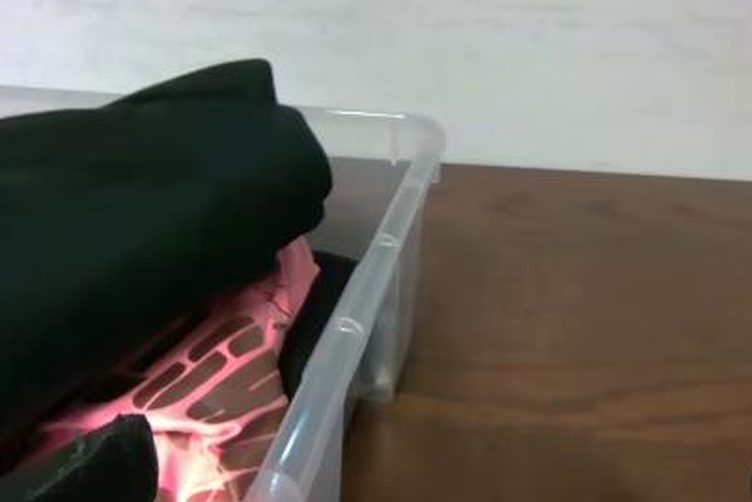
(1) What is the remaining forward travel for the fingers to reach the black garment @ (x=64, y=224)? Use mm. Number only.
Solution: 117
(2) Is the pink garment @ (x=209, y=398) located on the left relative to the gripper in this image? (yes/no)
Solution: yes
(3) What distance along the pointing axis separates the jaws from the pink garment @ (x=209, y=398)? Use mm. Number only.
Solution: 99
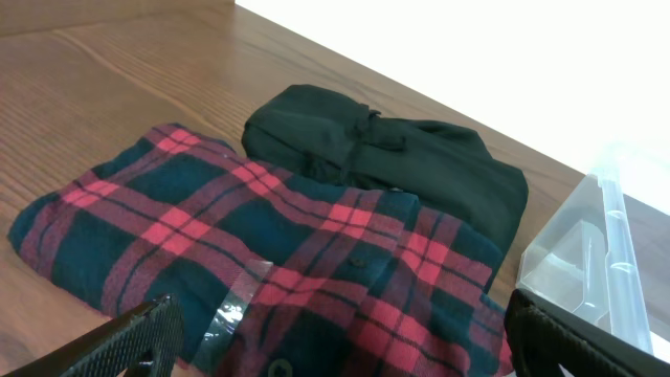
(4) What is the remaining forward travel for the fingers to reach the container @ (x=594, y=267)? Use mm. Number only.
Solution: 85
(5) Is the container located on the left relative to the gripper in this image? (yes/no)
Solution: no
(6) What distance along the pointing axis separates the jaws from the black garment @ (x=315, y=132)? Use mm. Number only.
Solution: 237
